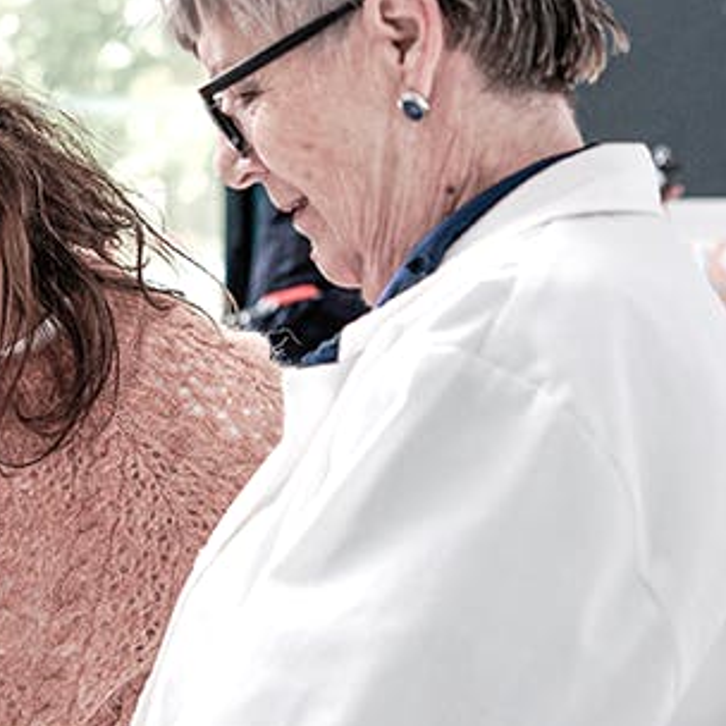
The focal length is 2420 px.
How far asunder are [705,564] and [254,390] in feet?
2.53

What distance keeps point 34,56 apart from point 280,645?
5.97 meters

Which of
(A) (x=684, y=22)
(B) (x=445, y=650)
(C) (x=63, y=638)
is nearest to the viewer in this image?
(B) (x=445, y=650)

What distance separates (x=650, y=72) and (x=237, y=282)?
1363mm

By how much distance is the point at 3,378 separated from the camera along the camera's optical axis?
1.99 metres

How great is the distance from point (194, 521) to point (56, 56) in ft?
17.4

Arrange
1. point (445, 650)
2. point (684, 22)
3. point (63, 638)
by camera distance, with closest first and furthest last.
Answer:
point (445, 650)
point (63, 638)
point (684, 22)

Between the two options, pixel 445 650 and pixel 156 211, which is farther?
pixel 156 211

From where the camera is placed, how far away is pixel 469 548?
1300mm

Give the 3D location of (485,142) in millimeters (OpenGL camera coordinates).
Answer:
(76, 136, -1510)

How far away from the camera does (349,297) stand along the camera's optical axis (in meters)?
4.55

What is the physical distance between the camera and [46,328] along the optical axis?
79.6 inches

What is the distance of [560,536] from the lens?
1.31 meters

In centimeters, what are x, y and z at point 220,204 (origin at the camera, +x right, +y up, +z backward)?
(-42, 47, -722)

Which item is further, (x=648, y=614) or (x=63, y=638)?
(x=63, y=638)

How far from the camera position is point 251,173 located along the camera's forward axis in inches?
62.8

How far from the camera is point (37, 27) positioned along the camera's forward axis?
23.3ft

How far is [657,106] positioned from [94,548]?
5.41 m

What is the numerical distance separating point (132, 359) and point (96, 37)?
205 inches

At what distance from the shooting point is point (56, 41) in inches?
280

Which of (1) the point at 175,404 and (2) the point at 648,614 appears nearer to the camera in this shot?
(2) the point at 648,614

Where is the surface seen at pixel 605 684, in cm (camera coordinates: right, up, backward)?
(13, -17, -131)

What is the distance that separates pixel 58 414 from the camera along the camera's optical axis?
6.48 ft
